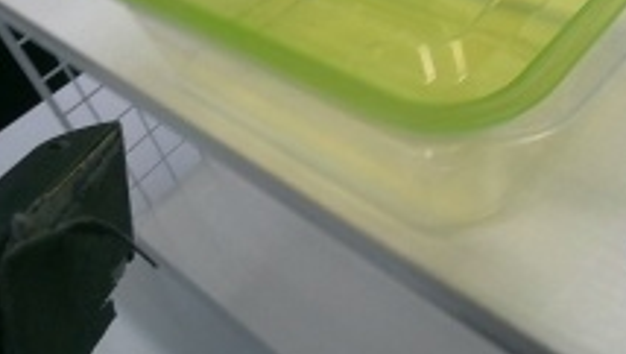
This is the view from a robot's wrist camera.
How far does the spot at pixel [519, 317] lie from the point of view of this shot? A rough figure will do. Approx. 13 cm.
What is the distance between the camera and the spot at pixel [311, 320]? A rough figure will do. Approx. 36 cm.
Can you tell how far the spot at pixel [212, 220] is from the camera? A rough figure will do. Approx. 42 cm.
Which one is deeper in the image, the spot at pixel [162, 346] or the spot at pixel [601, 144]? The spot at pixel [162, 346].
